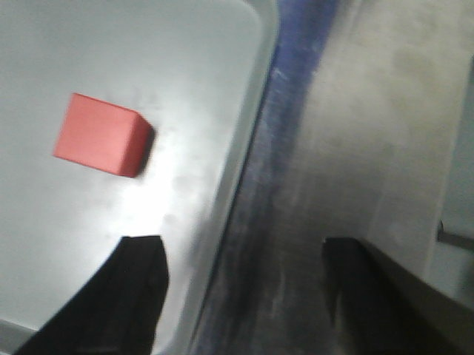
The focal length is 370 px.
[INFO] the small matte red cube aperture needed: 35 mm
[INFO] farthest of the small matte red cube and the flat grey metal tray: The flat grey metal tray
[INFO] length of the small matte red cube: 58 mm
